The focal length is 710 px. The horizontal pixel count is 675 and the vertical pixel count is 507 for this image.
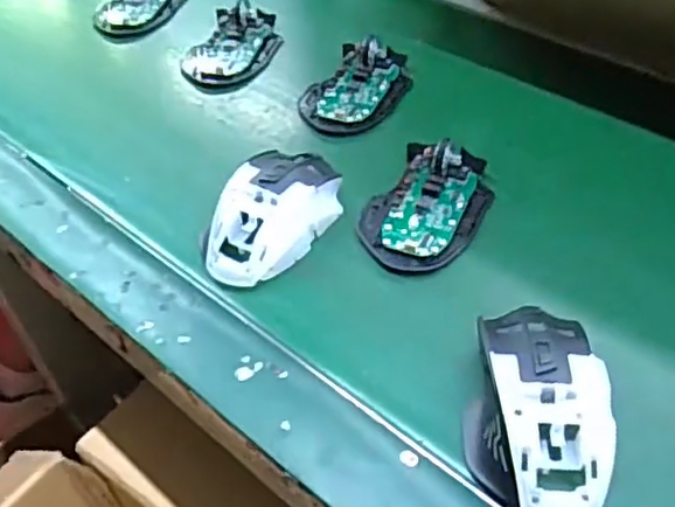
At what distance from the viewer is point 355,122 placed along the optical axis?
0.552m

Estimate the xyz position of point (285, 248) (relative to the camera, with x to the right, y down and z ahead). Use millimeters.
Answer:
(-33, -3, 451)

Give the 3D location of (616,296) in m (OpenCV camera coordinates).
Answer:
(0.168, 0.026, 0.427)

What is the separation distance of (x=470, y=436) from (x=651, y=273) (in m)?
0.165

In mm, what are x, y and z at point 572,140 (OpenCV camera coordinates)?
(178, -85, 537)

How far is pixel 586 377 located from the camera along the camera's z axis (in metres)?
0.356

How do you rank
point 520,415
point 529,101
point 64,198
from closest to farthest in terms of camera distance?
point 520,415 → point 64,198 → point 529,101

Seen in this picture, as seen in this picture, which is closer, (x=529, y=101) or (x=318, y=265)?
(x=318, y=265)

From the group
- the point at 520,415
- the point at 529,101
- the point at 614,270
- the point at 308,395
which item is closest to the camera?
the point at 520,415

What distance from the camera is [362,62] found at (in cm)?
59.3

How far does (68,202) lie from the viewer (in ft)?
1.674

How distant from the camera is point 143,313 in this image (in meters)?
0.430

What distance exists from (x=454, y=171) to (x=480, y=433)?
204 mm

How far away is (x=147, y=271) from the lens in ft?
1.494

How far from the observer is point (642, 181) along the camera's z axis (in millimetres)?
498

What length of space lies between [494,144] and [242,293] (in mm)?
226

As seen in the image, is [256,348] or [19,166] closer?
[256,348]

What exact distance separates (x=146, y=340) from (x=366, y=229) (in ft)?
0.512

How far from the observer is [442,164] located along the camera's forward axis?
0.490 m

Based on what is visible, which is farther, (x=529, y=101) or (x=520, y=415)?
(x=529, y=101)

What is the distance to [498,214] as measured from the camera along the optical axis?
0.478 meters

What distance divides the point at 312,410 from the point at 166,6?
0.488 m

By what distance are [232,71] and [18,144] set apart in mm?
184
